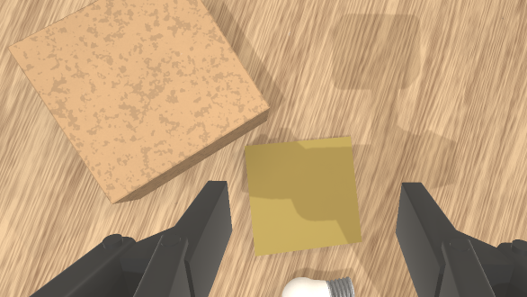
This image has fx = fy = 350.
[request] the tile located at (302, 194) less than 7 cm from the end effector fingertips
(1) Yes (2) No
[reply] (2) No
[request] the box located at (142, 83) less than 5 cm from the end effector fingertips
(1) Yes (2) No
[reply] (2) No
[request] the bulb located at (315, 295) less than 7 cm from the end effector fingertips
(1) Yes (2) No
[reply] (2) No
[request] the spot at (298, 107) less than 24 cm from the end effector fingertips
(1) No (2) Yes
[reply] (2) Yes
